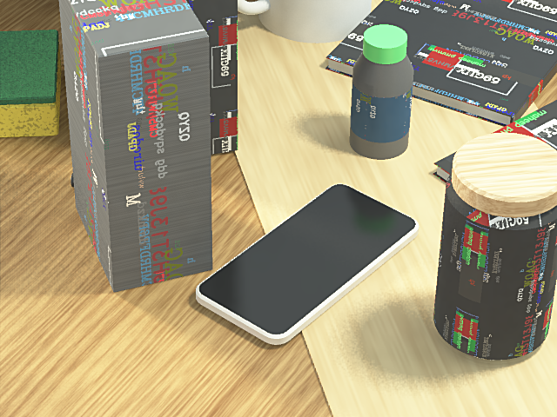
Tell me the distance between the camera and the spot at pixel (386, 103).
A: 88.0 in
B: 333.9 in
C: 45.2 in
D: 171.4 in
=> C
Depth estimate for the bottle @ (381, 95), please.
A: 82.7 in
B: 45.0 in
C: 151.9 in
=> B
How far does the jar @ (498, 247) lie from the point of view of this shot?
A: 78.1 in
B: 37.6 in
C: 162.1 in
=> B
Does the phone @ (306, 263) fall at a range of less than 20 in from the camera?
A: No
B: Yes
=> A
Let me know the depth of the spot at pixel (132, 201).
A: 18.7 in
B: 40.4 in
=> B
